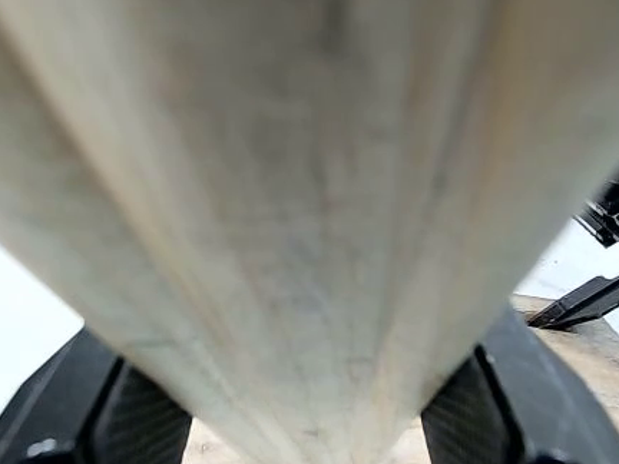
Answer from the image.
Along the camera's viewing axis, pixel (281, 367) is 6.1 centimetres out.
Along the camera's viewing axis, pixel (404, 401) is 7.0 centimetres out.
Along the camera's viewing axis, pixel (93, 371) is 6.2 centimetres out.
Along the camera's viewing axis, pixel (419, 89) is 3.5 centimetres out.
Along the camera's viewing axis, pixel (122, 358) is 6.3 centimetres out.
Along the camera's viewing axis, pixel (16, 35) is 3.2 centimetres out.
